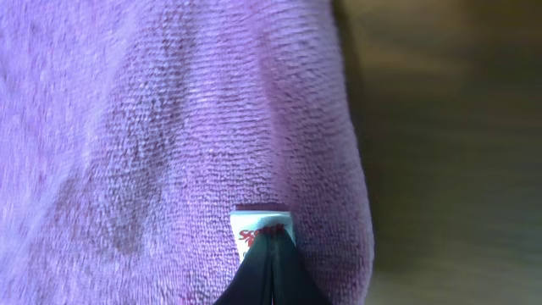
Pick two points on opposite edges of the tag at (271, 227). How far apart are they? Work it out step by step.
True size ≈ 2.1 cm
Opposite edges: (234, 237), (292, 222)
Size in the image = √((292 − 234)² + (237 − 222)²) = 60 px
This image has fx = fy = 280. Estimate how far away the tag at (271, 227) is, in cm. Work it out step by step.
Depth = focal length × true size ÷ size in the image = 280 × 2.1 ÷ 60 = 9.8 cm
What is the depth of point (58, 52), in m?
0.104
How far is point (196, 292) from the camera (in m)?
0.103
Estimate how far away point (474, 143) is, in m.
0.080
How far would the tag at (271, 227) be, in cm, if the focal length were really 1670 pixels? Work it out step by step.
Depth = focal length × true size ÷ size in the image = 1670 × 2.1 ÷ 60 = 58.5 cm
